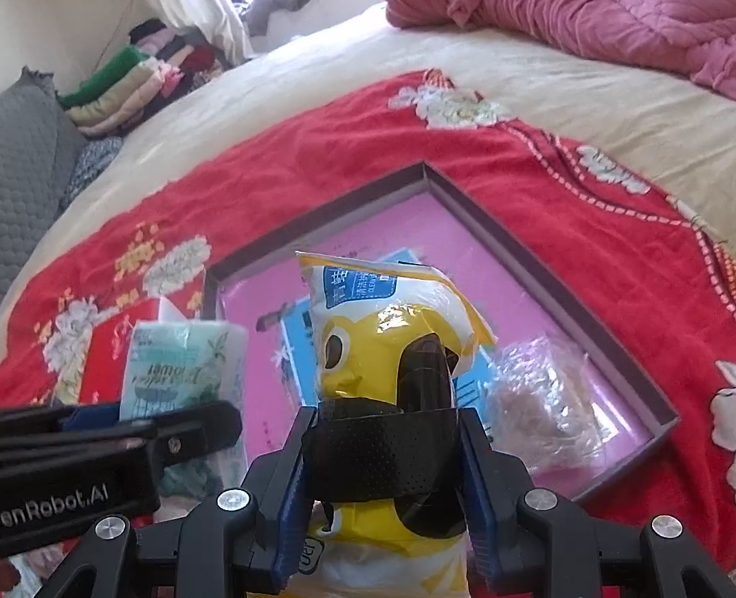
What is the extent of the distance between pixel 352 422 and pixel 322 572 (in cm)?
4.2

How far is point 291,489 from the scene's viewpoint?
0.275 feet

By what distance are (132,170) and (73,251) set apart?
1.391ft

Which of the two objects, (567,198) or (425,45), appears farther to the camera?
(425,45)

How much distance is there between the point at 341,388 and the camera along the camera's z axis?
10.1cm

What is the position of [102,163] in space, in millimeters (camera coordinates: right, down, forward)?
(-981, -498, 1287)

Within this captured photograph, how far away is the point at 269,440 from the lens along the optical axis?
25.5 cm

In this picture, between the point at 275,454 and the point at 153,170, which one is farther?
the point at 153,170

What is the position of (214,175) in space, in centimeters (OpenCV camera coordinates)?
(-23.9, -19.1, 61.2)

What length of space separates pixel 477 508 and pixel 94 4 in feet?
10.477

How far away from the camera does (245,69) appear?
144.0 centimetres

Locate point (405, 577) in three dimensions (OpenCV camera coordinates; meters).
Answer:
(0.008, 0.068, 0.088)

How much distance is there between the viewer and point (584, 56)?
54.3cm

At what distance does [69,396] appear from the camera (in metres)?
0.378

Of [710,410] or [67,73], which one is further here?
[67,73]

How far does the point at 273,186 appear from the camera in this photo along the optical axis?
0.524m

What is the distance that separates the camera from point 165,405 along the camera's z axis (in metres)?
0.150

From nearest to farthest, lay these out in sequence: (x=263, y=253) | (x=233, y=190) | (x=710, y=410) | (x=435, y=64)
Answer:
(x=710, y=410) → (x=263, y=253) → (x=233, y=190) → (x=435, y=64)

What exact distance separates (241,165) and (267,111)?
11.96 inches

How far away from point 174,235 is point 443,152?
36.9 centimetres

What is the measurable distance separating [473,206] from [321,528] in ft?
0.862

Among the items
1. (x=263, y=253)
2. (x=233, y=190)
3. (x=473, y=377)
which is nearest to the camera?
(x=473, y=377)

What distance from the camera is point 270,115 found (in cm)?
78.8
